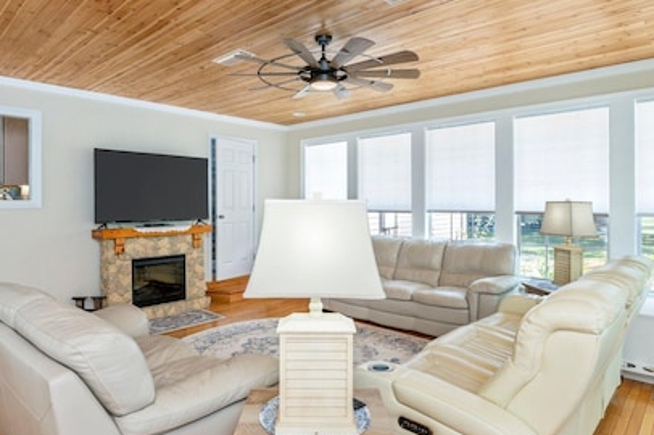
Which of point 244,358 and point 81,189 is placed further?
point 81,189

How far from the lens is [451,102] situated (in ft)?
17.2

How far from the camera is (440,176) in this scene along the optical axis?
552 cm

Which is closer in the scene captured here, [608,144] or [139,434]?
[139,434]

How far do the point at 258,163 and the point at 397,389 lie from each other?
5.61 metres

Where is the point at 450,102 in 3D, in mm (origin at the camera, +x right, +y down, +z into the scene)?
(1538, -1460, 5259)

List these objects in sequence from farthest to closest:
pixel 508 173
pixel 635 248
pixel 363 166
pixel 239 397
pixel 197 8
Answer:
pixel 363 166, pixel 508 173, pixel 635 248, pixel 197 8, pixel 239 397

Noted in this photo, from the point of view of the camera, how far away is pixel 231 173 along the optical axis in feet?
21.6

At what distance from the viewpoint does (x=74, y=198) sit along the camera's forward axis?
16.0 feet

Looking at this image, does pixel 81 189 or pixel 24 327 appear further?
pixel 81 189

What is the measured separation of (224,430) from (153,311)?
363cm

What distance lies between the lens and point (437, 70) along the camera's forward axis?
4.04 m

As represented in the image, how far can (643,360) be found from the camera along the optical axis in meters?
3.41

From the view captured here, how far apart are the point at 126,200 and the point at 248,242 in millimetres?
2271

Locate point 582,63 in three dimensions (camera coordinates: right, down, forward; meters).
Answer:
(2.38, -1.45, 3.90)

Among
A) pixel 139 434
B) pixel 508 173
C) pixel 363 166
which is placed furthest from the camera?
pixel 363 166

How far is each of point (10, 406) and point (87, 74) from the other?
10.8 feet

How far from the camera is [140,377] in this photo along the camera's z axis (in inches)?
65.1

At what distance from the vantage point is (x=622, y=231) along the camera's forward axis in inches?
161

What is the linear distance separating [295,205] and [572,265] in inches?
127

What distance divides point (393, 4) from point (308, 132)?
14.9 feet

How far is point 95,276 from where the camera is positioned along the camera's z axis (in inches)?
200

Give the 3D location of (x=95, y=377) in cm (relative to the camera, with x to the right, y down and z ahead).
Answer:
(-81, 55, 153)
